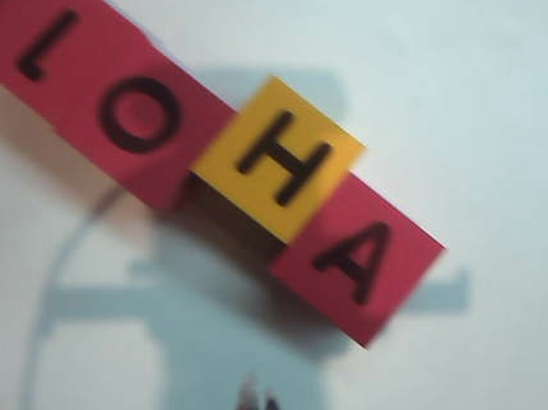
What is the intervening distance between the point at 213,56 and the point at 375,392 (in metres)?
0.178

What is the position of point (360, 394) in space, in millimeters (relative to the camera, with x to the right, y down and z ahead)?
(40, 89, 273)

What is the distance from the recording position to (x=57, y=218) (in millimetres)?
278

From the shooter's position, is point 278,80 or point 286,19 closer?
point 278,80

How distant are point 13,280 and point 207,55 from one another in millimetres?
138

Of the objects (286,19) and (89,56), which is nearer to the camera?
(89,56)

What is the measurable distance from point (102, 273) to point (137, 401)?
0.061m

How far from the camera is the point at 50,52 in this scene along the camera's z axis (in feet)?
0.756

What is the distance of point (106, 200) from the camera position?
0.912 ft

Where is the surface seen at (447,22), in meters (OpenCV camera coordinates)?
(0.086, -0.091, 0.280)

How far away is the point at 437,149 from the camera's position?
0.277m

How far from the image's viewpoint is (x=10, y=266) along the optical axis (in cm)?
27.7

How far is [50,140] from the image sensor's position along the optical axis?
279 mm

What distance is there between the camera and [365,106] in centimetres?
27.8

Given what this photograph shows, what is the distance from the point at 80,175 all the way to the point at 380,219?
0.470ft

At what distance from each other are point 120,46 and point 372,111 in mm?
119

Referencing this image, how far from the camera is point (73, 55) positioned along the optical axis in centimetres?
23.0

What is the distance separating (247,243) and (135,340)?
6.7cm

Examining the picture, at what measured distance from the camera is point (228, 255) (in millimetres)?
276

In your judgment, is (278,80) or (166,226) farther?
(166,226)

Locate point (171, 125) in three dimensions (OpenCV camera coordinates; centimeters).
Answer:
(-4.0, -3.1, 22.8)
